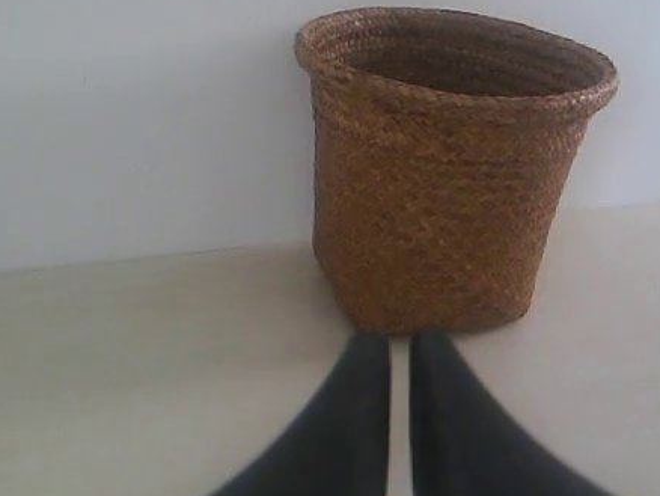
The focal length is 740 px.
Looking at the wicker basket, how wide is it in centimeters? Answer: 20.4 cm
From this vantage point, how far off is the wicker basket in centimeters? Answer: 48.5 cm
